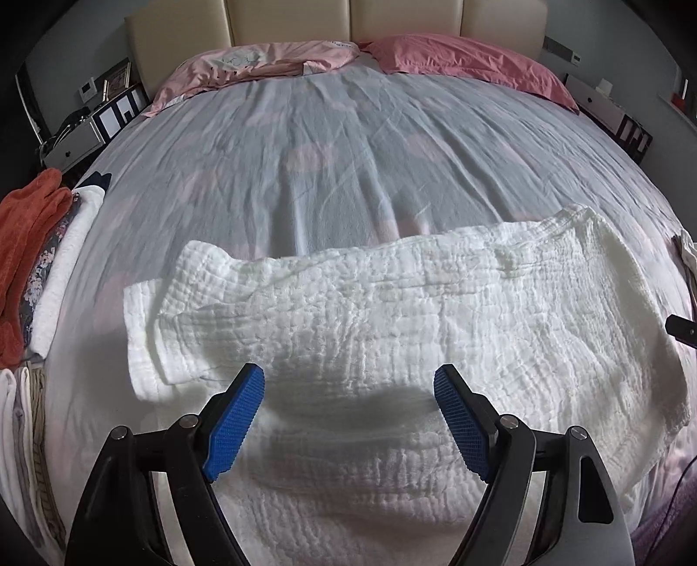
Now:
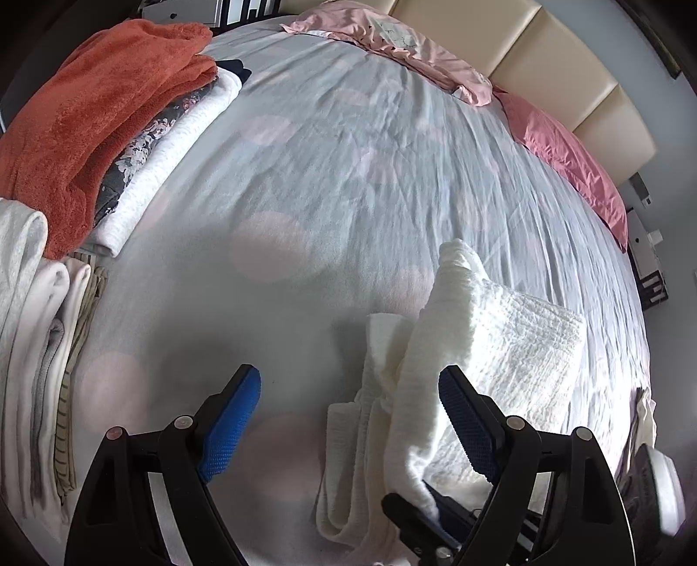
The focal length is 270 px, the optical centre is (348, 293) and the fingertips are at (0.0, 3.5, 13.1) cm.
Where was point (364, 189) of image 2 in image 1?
[184, 210]
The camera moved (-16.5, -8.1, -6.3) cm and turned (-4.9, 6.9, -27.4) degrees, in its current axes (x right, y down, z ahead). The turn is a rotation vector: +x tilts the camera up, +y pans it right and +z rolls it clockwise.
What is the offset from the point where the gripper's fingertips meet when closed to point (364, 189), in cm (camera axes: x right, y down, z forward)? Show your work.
In image 1: (184, 210)
Lens distortion: too large to triangulate
Depth ≈ 28.4 cm
Right of the camera ≈ 1.8 cm
Down from the camera ≈ -11.7 cm
From the fingertips = (right, down, depth) - fingertips = (1.8, -11.7, 28.4) - (0.0, 3.5, 13.1) = (1.8, -15.2, 15.3) cm
Between the fingers? no
